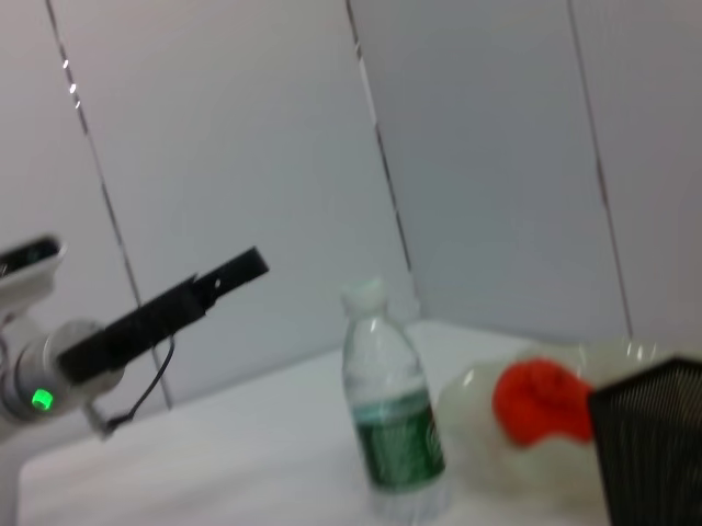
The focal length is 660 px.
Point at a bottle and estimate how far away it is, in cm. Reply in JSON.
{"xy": [386, 389], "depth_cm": 45.8}
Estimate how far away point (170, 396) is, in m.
0.90
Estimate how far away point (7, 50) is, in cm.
79.8
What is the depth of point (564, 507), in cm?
45.3
